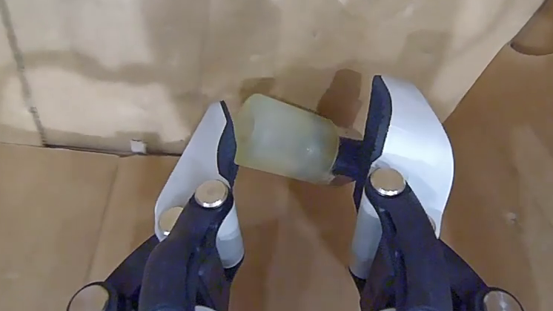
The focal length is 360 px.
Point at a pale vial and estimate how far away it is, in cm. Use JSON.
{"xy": [282, 145], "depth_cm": 12.0}
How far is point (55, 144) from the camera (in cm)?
14.0
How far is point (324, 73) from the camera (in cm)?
13.1
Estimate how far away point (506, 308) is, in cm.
6.8
